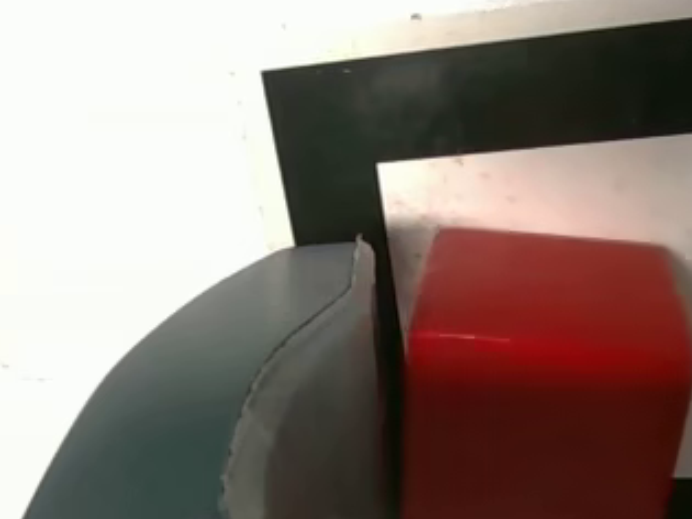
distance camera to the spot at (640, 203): 6 in
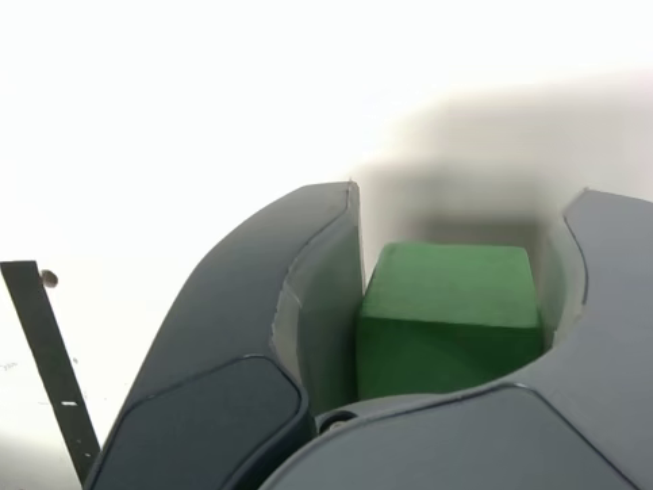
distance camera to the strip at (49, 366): 11 in
